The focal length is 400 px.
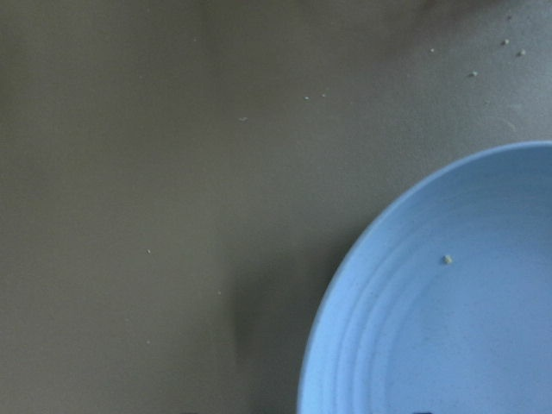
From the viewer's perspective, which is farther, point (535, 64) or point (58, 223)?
point (535, 64)

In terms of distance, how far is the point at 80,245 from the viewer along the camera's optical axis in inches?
6.84

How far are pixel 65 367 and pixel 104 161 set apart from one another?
90 millimetres

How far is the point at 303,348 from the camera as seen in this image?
0.18 m

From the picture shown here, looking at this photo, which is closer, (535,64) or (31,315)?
(31,315)

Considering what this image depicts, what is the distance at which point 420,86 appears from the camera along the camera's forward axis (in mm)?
197

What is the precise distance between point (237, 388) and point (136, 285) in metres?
0.06

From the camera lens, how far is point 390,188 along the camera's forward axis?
0.631 feet

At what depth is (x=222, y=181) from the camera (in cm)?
18.2

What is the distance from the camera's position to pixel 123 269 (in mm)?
175

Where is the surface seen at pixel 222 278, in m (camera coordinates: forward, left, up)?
(0.180, 0.024, -0.031)

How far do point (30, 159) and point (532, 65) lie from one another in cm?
24.5

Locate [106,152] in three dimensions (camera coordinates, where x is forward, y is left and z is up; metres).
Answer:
(0.177, 0.075, 0.025)

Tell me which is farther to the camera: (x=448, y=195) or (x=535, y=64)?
(x=535, y=64)

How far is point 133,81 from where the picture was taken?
0.592ft

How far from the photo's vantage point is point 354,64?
0.19m

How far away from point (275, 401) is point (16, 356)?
112 millimetres

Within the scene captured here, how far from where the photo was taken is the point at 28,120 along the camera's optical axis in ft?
0.57

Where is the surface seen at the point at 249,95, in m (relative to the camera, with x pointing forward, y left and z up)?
(0.186, 0.012, 0.053)

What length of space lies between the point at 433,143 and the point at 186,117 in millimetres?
118
